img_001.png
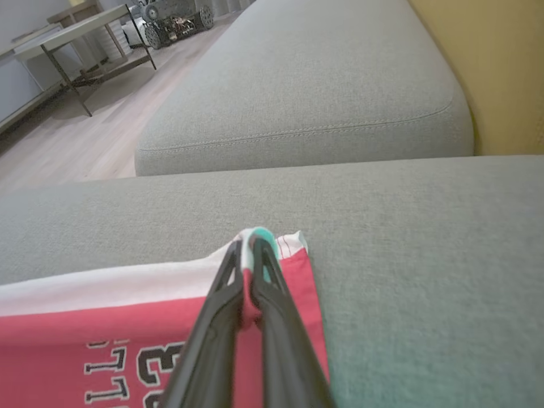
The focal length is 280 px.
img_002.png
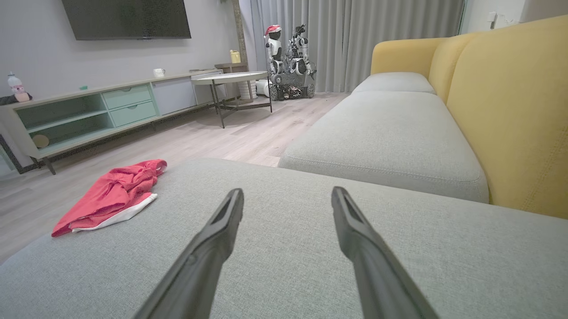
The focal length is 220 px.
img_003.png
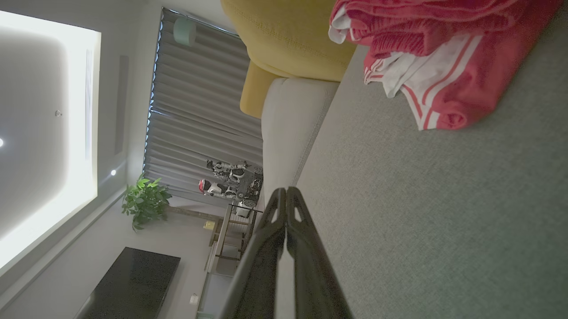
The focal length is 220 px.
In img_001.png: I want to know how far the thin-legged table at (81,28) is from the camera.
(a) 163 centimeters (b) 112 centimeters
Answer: a
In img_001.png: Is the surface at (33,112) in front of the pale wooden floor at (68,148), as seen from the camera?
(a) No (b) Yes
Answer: a
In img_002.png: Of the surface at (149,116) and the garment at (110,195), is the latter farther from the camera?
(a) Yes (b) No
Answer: b
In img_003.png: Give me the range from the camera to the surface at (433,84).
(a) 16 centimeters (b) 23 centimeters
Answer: a
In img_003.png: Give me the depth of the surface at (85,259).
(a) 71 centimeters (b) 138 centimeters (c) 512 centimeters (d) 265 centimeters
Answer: d
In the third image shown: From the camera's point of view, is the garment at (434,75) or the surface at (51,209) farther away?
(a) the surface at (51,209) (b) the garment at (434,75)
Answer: a
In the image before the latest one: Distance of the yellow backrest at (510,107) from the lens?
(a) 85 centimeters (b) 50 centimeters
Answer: b
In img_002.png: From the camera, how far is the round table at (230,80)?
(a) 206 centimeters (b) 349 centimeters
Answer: a
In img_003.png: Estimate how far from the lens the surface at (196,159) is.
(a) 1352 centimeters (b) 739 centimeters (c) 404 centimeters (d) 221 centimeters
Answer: c
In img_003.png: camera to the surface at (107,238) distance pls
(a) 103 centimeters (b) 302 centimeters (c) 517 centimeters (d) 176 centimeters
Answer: b
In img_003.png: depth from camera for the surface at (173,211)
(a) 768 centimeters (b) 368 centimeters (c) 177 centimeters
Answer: b
